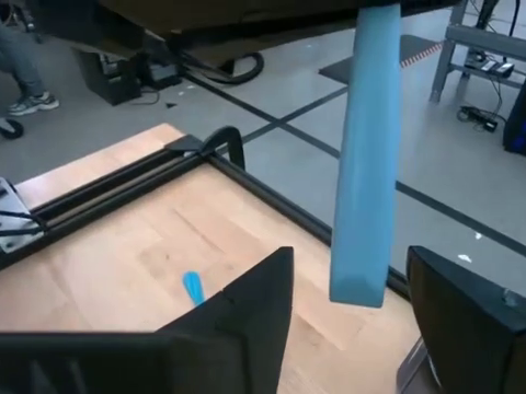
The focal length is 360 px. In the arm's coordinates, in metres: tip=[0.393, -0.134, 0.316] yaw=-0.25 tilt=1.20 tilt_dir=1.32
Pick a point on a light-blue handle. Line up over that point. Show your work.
Light-blue handle: pixel (363, 230)
Spot straight below the gripper: (349, 259)
Error right in the image ~ 0.001 m
Error up in the image ~ -0.011 m (as if seen from straight overhead; perspective puts the point's pixel above the landing spot)
Image right, in the arm's axes = (cos(yaw), sin(yaw)) = (cos(-0.25), sin(-0.25)) = (0.969, -0.247)
Image up, in the arm's axes = (-sin(yaw), cos(yaw)) = (0.247, 0.969)
Move = error right * image right + error up * image up = 0.001 * (0.969, -0.247) + (-0.011) * (0.247, 0.969) = (-0.002, -0.011) m
New position = tip + move = (0.393, -0.134) + (-0.002, -0.011) = (0.391, -0.145) m
Distance to move = sqrt((-0.002)**2 + (-0.011)**2) = 0.011 m
Lined up before the move (within 0.02 m)? 0.011 < 0.02, so yes
